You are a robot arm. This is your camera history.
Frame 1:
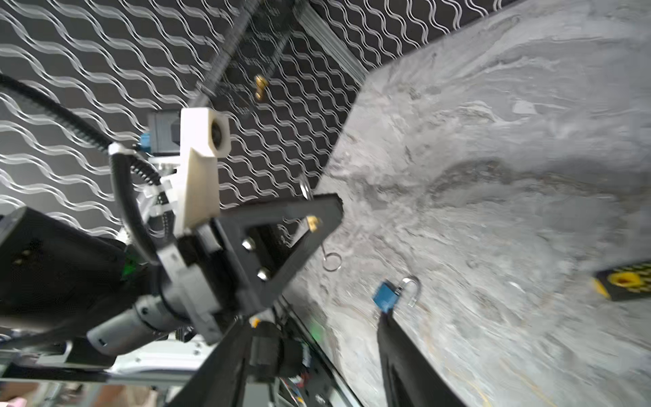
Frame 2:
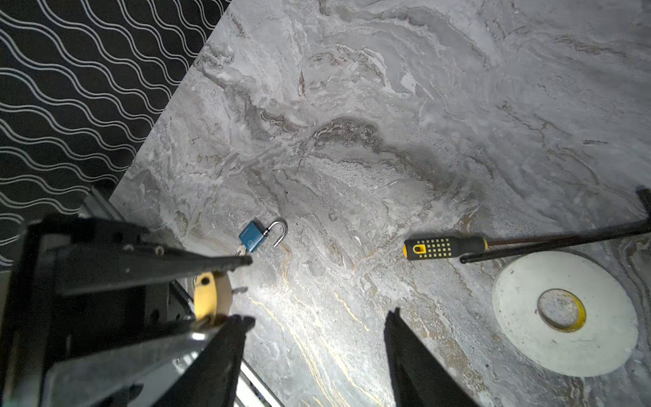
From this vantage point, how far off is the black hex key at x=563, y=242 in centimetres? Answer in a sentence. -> The distance between the lens and the black hex key at x=563, y=242 is 26.2 cm.
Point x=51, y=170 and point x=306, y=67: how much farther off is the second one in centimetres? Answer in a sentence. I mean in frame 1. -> The depth gap between point x=51, y=170 and the farther point x=306, y=67 is 27.0 cm.
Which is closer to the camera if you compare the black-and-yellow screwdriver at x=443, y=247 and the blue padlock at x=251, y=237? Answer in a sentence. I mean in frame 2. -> Out of the black-and-yellow screwdriver at x=443, y=247 and the blue padlock at x=251, y=237, closest to the camera is the black-and-yellow screwdriver.
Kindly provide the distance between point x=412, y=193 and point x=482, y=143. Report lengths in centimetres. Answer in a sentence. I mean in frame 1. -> distance from point x=412, y=193 to point x=482, y=143 is roughly 13.0 cm
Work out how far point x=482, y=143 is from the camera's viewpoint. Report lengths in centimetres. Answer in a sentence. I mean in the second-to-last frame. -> The z-distance from the camera to point x=482, y=143 is 36.7 cm.
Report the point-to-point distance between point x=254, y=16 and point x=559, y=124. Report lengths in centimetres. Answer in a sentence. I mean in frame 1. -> Measured in 3D, the distance from point x=254, y=16 to point x=559, y=124 is 68.0 cm.
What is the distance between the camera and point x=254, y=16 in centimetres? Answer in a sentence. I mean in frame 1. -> The camera is separated from point x=254, y=16 by 61.1 cm.
